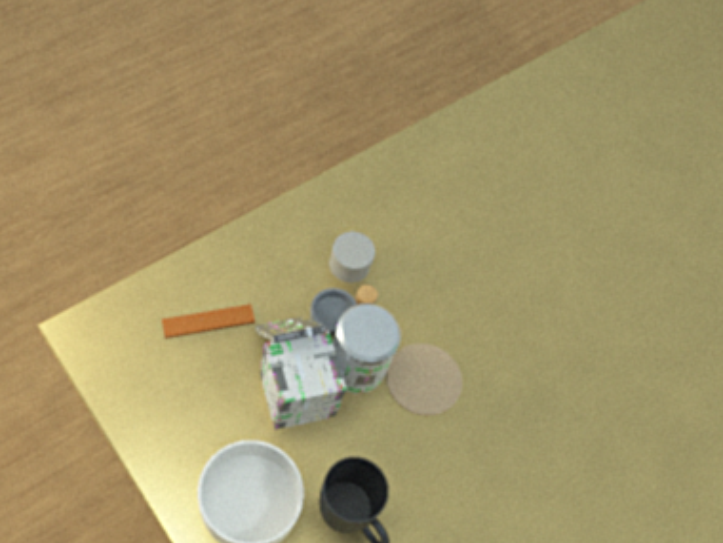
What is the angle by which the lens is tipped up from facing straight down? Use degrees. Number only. 30
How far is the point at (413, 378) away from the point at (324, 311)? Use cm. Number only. 14.3
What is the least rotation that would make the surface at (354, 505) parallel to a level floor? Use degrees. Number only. 0
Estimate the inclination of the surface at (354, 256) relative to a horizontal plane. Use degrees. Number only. 1
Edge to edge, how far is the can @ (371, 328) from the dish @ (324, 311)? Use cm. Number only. 0.9
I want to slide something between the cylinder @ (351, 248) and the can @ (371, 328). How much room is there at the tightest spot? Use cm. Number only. 8.3
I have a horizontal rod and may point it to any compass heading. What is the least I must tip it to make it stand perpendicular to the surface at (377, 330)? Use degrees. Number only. 90
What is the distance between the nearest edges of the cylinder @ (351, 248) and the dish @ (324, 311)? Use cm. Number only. 2.3
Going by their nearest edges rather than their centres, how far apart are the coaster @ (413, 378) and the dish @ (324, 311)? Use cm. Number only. 6.4
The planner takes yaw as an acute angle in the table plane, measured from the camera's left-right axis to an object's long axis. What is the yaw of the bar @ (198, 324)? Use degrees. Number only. 15
